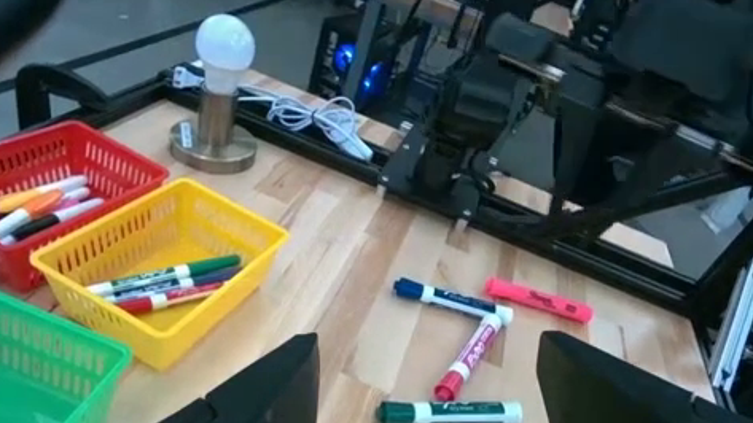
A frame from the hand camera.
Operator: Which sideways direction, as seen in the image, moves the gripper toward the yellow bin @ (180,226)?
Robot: Left.
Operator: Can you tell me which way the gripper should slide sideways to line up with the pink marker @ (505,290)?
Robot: Right.
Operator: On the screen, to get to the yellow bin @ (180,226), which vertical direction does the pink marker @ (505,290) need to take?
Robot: Up.
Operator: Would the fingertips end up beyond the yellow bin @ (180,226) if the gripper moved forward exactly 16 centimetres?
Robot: Nope.
